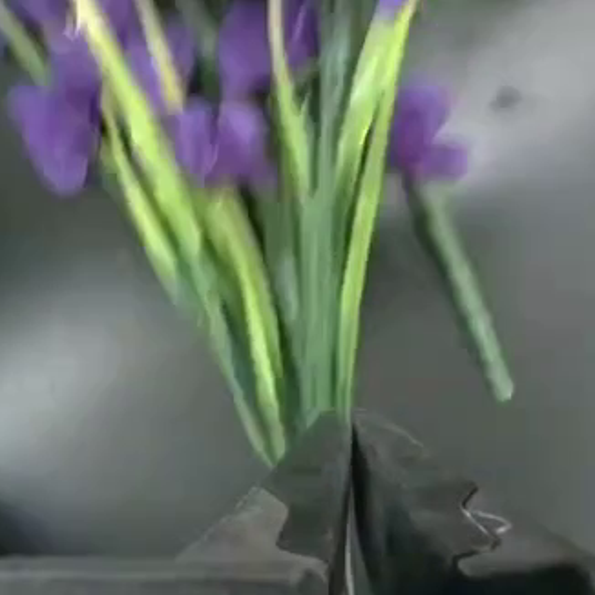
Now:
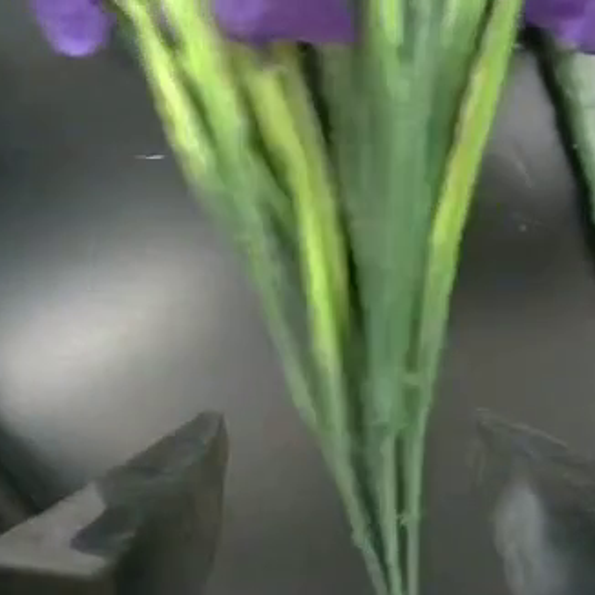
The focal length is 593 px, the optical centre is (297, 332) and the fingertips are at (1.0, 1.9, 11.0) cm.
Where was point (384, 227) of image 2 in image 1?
[306, 303]
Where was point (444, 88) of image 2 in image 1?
[339, 209]
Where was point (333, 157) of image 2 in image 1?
[265, 260]
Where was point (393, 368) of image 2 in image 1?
[319, 407]
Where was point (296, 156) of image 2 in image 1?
[240, 257]
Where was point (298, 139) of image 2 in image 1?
[241, 246]
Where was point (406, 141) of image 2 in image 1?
[318, 242]
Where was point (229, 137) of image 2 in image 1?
[188, 245]
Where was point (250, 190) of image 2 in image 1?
[205, 282]
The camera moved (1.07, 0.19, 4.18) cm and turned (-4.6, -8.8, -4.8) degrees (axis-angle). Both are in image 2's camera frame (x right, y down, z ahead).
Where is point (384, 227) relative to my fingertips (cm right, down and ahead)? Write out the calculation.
Match in image 1: (306, 303)
Lens distortion: small
Without the rotation = (306, 303) rotated by (4.6, 8.8, 4.8) degrees = (403, 259)
Parallax in y = 259 - 227 = 32 px
Pixels from centre = 259 - 332 = -73 px
Depth = (focal length · move down - pixels from centre · move ahead) / parallax = (593 · 0.19 - (-73) · 4.18) / 32 = (112.67 - (-305.14)) / 32 = 417.81 / 32 = 13.1 cm
Right of the camera = (x - centre x) · depth / focal length = (384 - 297) · 13.1 / 593 = 1.9 cm
Down from the camera = (y - centre y) · depth / focal length = (227 - 332) · 13.1 / 593 = -2.3 cm
From the fingertips = (right, down, depth) - fingertips = (1.9, -2.3, 13.1) - (1.0, 1.9, 11.0) = (0.9, -4.2, 2.1) cm
If I closed now, would that point be between the fingertips? no
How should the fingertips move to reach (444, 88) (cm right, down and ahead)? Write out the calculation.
Match in image 1: (339, 209)
Lens distortion: small
Without the rotation = (339, 209) rotated by (4.6, 8.8, 4.8) degrees = (447, 163)
Parallax in y = 163 - 88 = 75 px
Pixels from centre = 163 - 332 = -169 px
Depth = (focal length · move down - pixels from centre · move ahead) / parallax = (593 · 0.19 - (-169) · 4.18) / 75 = (112.67 - (-706.42)) / 75 = 819.09 / 75 = 10.9 cm
Right of the camera = (x - centre x) · depth / focal length = (444 - 297) · 10.9 / 593 = 2.7 cm
Down from the camera = (y - centre y) · depth / focal length = (88 - 332) · 10.9 / 593 = -4.5 cm
From the fingertips = (right, down, depth) - fingertips = (2.7, -4.5, 10.9) - (1.0, 1.9, 11.0) = (1.7, -6.4, -0.1) cm
If I closed now, would that point be between the fingertips? no
